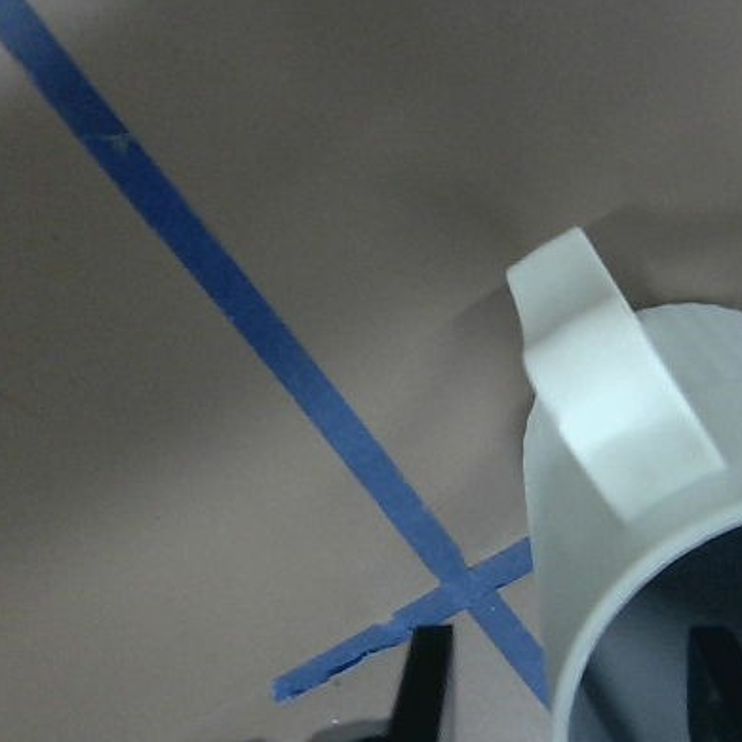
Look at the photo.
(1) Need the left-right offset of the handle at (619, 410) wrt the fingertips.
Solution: 0.005 m right
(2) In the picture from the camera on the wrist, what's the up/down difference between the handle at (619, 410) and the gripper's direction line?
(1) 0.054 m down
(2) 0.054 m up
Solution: 2
